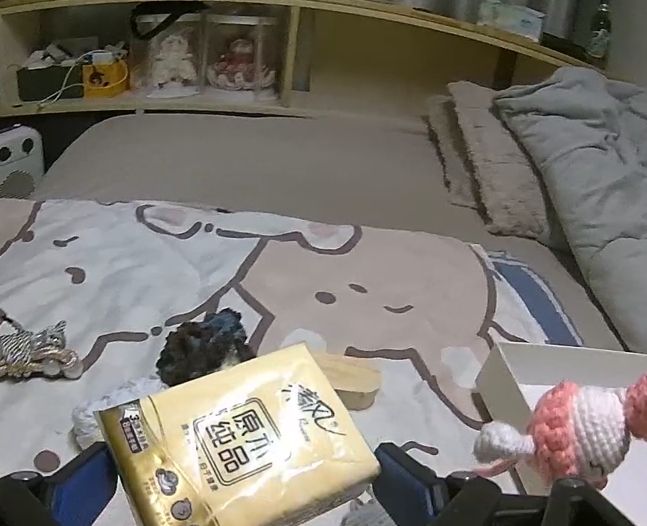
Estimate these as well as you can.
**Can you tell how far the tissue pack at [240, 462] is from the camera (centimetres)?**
Approximately 12.0 centimeters.

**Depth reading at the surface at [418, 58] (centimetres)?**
Maybe 132.4 centimeters.

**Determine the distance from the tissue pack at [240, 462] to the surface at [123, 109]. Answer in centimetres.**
The distance is about 114.6 centimeters.

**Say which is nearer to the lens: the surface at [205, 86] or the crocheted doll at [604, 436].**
The crocheted doll at [604, 436] is in front.

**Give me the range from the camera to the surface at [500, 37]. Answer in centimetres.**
107.1 centimeters or so.

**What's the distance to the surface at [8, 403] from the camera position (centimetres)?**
Approximately 32.4 centimeters.

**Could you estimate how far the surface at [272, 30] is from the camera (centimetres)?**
The camera is 107.2 centimeters from the surface at [272, 30].

